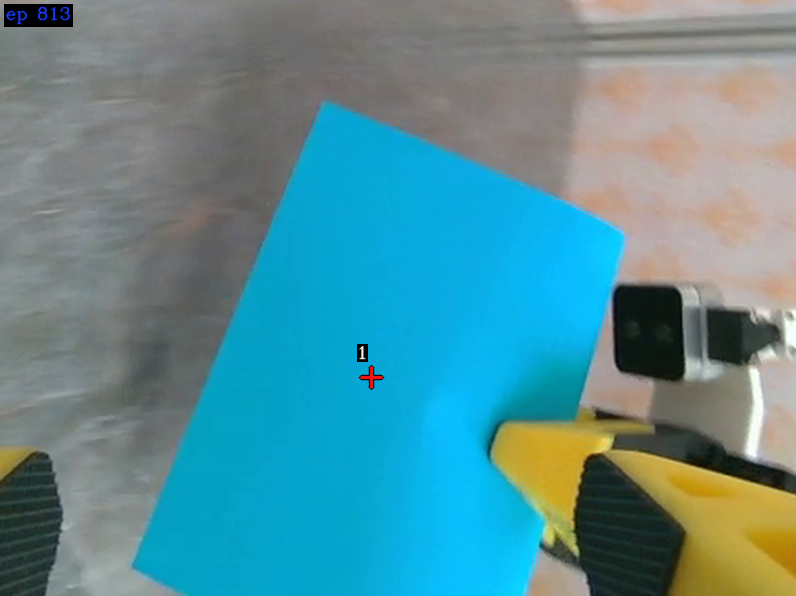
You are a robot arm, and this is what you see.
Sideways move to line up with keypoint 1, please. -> Right 2.0 centimeters.
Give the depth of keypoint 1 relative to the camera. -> 26.5 centimeters.
